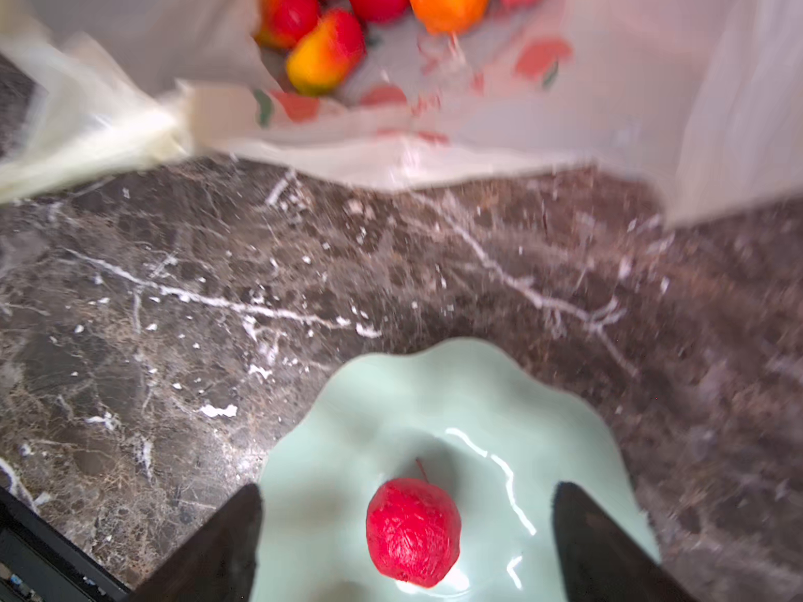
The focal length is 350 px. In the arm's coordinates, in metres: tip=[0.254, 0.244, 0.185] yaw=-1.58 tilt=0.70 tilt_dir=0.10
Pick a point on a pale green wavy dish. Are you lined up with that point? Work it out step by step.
Pale green wavy dish: pixel (449, 406)
Going straight down, the gripper lands at: (428, 429)
Gap right in the image ≈ 0.015 m
Gap up in the image ≈ 0.016 m
Image right, in the arm's axes = (cos(yaw), sin(yaw)) = (cos(-1.58), sin(-1.58)) = (-0.009, -1.000)
Image up, in the arm's axes = (-sin(yaw), cos(yaw)) = (1.000, -0.009)
Move = gap right × image right + gap up × image up = 0.015 × (-0.009, -1.000) + 0.016 × (1.000, -0.009) = (0.016, -0.015) m
Goal = tip + move = (0.254, 0.244) + (0.016, -0.015) = (0.270, 0.229) m
Distance to move = √(0.016² + (-0.015)²) = 0.022 m
Lined up (within 0.02 m)? 0.022 ≥ 0.02, so no
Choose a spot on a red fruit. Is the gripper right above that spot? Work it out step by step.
Red fruit: pixel (412, 518)
Going straight down, the gripper lands at: (428, 429)
Gap right in the image ≈ -0.009 m
Gap up in the image ≈ -0.041 m
Image right, in the arm's axes = (cos(yaw), sin(yaw)) = (cos(-1.58), sin(-1.58)) = (-0.009, -1.000)
Image up, in the arm's axes = (-sin(yaw), cos(yaw)) = (1.000, -0.009)
Move = gap right × image right + gap up × image up = -0.009 × (-0.009, -1.000) + (-0.041) × (1.000, -0.009) = (-0.041, 0.009) m
Goal = tip + move = (0.254, 0.244) + (-0.041, 0.009) = (0.213, 0.253) m
Distance to move = √((-0.041)² + 0.009²) = 0.042 m
Lined up (within 0.02 m)? 0.042 ≥ 0.02, so no
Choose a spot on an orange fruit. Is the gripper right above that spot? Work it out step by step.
Orange fruit: pixel (449, 3)
Going straight down, the gripper lands at: (428, 429)
Gap right in the image ≈ 0.022 m
Gap up in the image ≈ 0.318 m
Image right, in the arm's axes = (cos(yaw), sin(yaw)) = (cos(-1.58), sin(-1.58)) = (-0.009, -1.000)
Image up, in the arm's axes = (-sin(yaw), cos(yaw)) = (1.000, -0.009)
Move = gap right × image right + gap up × image up = 0.022 × (-0.009, -1.000) + 0.318 × (1.000, -0.009) = (0.318, -0.025) m
Goal = tip + move = (0.254, 0.244) + (0.318, -0.025) = (0.572, 0.219) m
Distance to move = √(0.318² + (-0.025)²) = 0.319 m
Lined up (within 0.02 m)? 0.319 ≥ 0.02, so no
